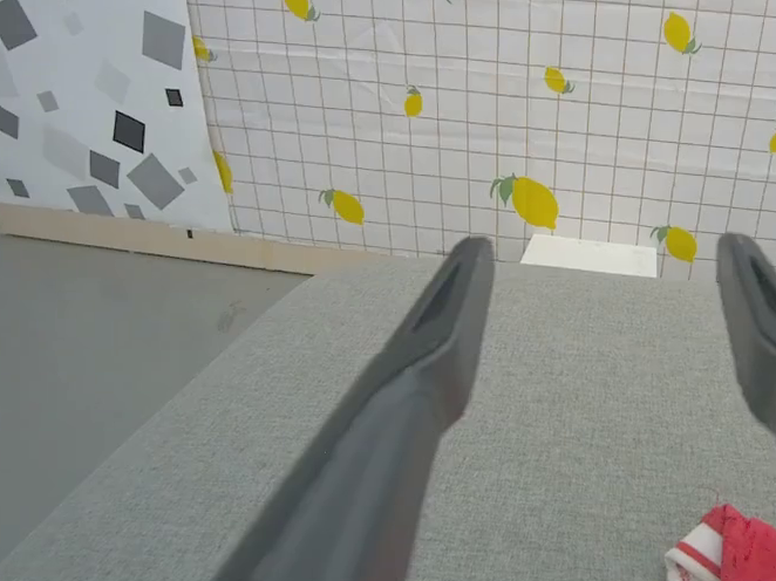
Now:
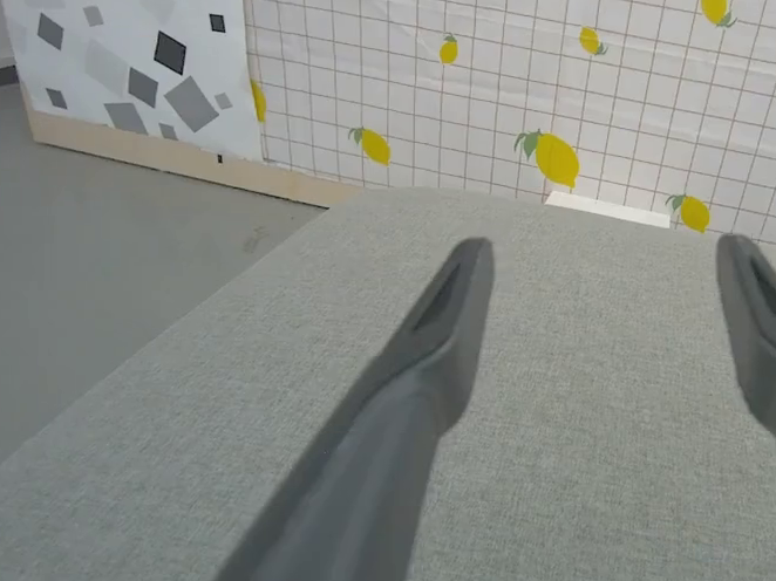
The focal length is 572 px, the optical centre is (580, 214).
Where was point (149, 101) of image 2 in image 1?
[112, 182]
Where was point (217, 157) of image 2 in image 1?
[186, 233]
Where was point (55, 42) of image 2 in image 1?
[11, 131]
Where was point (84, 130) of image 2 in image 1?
[49, 217]
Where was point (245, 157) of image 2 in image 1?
[215, 230]
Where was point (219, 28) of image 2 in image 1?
[177, 102]
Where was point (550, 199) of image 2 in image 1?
[532, 243]
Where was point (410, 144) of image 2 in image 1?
[383, 201]
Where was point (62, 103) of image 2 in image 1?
[24, 192]
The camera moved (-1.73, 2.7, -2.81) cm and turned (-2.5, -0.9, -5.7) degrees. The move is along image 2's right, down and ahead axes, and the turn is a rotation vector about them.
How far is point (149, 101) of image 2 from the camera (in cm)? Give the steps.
Match in image 1: (112, 182)
Lens distortion: too large to triangulate
Depth by eye ≈ 111.2 cm
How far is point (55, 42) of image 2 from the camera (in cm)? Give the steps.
Match in image 1: (11, 131)
Lens distortion: too large to triangulate
Depth by eye ≈ 108.7 cm
